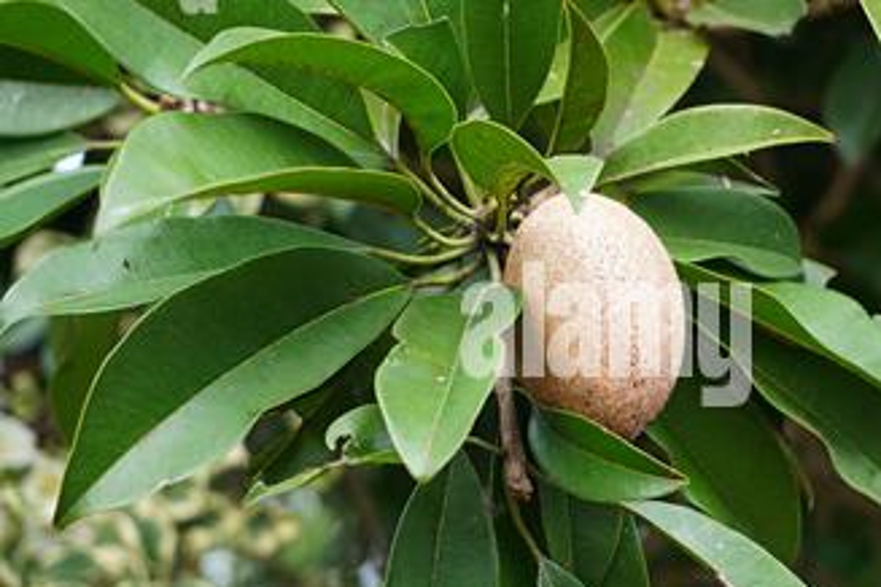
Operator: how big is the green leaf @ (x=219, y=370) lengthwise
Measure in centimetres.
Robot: I'd guess 10.8 cm.
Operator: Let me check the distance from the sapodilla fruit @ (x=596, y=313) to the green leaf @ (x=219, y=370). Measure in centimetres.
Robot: The distance is about 10.3 cm.
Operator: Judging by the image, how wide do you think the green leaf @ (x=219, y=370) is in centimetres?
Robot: I'd put it at 3.9 cm.
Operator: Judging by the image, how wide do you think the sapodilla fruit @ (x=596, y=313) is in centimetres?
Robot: 4.3 cm, roughly.
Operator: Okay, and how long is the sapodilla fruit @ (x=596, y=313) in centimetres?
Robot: close to 6.5 cm
